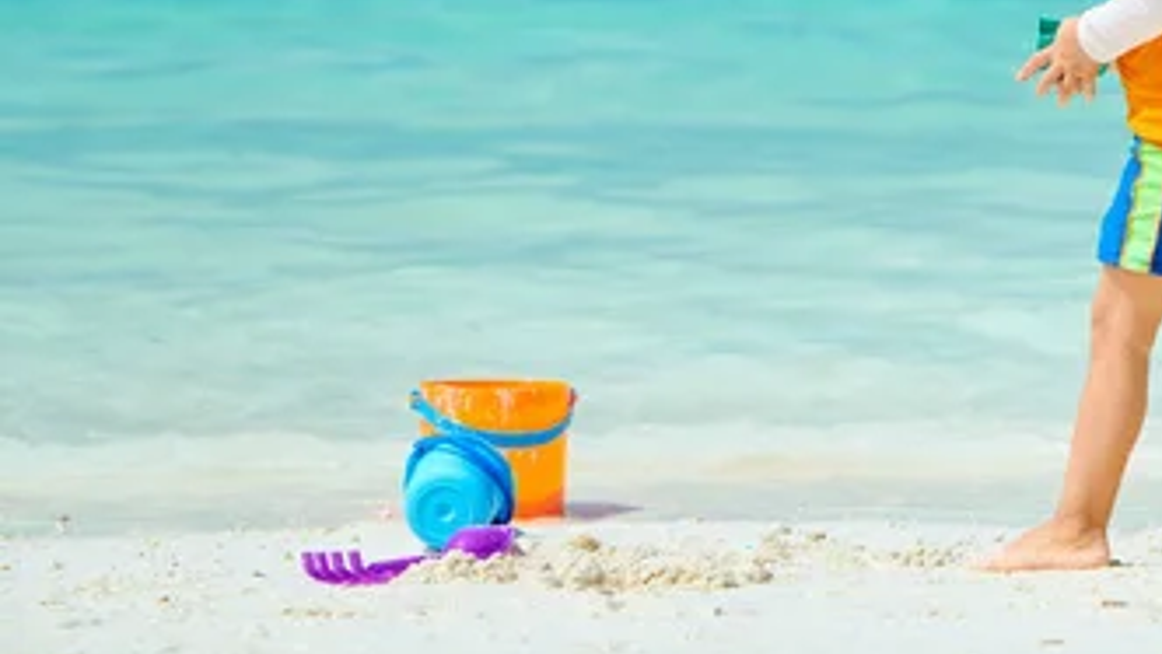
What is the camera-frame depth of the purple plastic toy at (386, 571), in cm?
935.9
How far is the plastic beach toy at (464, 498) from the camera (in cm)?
994.5
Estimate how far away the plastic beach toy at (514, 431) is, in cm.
1026.6
